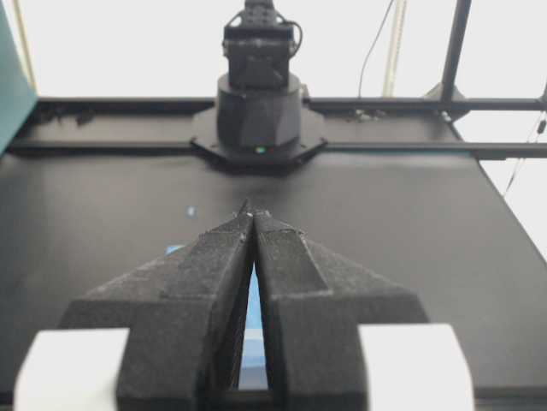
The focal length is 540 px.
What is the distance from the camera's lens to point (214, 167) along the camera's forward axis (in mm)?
769

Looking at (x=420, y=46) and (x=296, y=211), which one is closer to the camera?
(x=296, y=211)

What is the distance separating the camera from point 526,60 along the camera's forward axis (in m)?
1.181

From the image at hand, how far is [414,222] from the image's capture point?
2.163 ft

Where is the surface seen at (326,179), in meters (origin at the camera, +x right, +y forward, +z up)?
(0.085, 0.743, 0.031)

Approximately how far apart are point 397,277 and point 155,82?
884 mm

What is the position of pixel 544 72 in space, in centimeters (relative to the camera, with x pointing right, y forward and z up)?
(61.8, 119.2, 28.6)

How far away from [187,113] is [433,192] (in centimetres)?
43.2

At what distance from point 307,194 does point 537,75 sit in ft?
2.568

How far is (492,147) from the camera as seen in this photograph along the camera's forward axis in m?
0.808

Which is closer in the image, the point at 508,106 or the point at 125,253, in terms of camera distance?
the point at 125,253

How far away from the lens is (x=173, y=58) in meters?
1.241

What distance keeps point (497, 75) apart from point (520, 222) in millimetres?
648

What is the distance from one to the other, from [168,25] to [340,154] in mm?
597

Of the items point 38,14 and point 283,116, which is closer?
point 283,116

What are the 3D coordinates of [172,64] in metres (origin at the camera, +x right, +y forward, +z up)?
(-0.210, 1.249, 0.315)

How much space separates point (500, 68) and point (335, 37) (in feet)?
1.216

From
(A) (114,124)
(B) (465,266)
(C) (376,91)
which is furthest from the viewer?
(C) (376,91)

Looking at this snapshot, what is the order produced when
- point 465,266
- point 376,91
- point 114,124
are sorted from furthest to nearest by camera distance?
1. point 376,91
2. point 114,124
3. point 465,266

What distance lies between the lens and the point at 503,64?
1189 millimetres

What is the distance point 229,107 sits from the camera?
74.6cm

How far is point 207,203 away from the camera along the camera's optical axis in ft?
2.247

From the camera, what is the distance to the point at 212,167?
2.524ft
